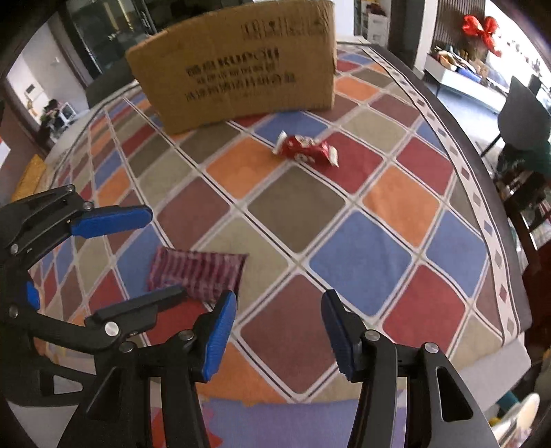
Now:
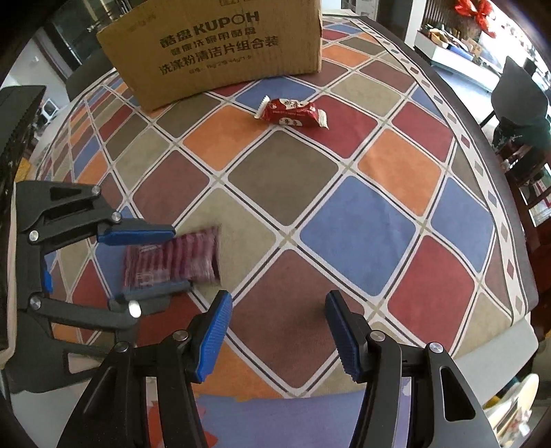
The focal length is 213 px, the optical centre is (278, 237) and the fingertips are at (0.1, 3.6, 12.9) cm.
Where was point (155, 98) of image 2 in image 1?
[178, 122]
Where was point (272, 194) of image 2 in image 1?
[286, 224]
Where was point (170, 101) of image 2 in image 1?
[192, 126]
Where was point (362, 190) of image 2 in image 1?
[365, 223]
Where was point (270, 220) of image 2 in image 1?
[283, 247]
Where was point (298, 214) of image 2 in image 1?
[308, 243]
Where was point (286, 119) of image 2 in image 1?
[301, 155]
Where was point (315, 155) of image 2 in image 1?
[326, 190]
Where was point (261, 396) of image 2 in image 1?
[267, 401]
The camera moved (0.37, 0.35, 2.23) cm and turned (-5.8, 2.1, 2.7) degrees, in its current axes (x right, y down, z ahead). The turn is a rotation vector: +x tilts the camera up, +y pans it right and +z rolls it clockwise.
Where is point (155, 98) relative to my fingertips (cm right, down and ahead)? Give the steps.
Same point in image 1: (178, 122)
Lens distortion: too large to triangulate
Estimated depth ~ 18.9 cm
Right of the camera ~ -15.4 cm
Down from the camera ~ -17.3 cm
From the fingertips = (right, down, depth) - fingertips = (-15.4, -17.3, 18.9) - (0.1, 3.6, 12.9) = (-15.5, -20.9, 6.0) cm
Between the fingers? no
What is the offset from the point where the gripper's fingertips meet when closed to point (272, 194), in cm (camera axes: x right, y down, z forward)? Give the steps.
Same point in image 1: (286, 224)
Lens distortion: small
Without the rotation = (286, 224) rotated by (5.8, -2.1, -2.7) degrees = (277, 202)
Shift in y = 202 - 194 = 8 px, too small to triangulate
Estimated depth ~ 15.5 cm
Right of the camera = (x - centre x) * depth / focal length = (272 - 278) * 15.5 / 213 = -0.4 cm
Down from the camera = (y - centre y) * depth / focal length = (194 - 237) * 15.5 / 213 = -3.1 cm
From the fingertips = (right, down, depth) - fingertips = (-0.4, -3.1, 15.5) - (0.1, 3.6, 12.9) = (-0.5, -6.7, 2.6) cm
Between the fingers? no
